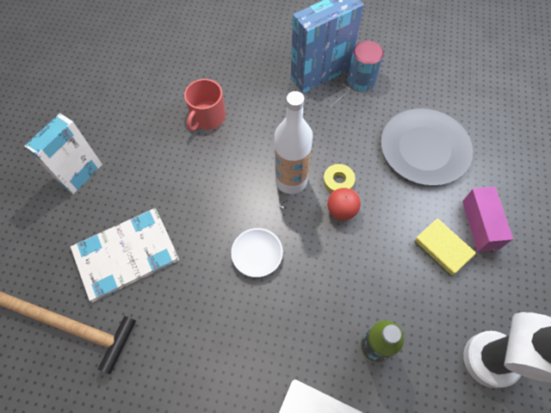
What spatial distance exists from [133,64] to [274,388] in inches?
35.75

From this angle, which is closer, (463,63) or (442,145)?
(442,145)

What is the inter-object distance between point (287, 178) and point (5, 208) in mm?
659

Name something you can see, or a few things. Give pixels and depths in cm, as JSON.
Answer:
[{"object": "bowl", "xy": [256, 252], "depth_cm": 99.3}, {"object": "box", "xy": [324, 41], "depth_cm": 105.7}]

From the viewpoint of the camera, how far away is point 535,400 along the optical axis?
86.5 centimetres

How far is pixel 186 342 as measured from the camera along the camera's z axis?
91.6 cm

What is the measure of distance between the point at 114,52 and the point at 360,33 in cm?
68.7

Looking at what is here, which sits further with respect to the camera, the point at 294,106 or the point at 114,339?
the point at 114,339

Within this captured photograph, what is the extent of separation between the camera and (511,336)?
74.0 cm

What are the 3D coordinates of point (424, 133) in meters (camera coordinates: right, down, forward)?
(0.371, -0.181, 1.123)

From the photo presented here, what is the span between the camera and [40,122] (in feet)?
3.779

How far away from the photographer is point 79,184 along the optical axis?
3.488 feet

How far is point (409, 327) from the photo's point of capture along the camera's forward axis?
925mm

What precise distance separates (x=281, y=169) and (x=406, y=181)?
31.4 cm

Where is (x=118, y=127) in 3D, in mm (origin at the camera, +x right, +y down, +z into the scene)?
(-397, -199, 1143)

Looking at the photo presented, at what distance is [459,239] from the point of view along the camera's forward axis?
979 millimetres

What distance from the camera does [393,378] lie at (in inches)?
34.80

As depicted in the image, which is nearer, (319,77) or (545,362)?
(545,362)
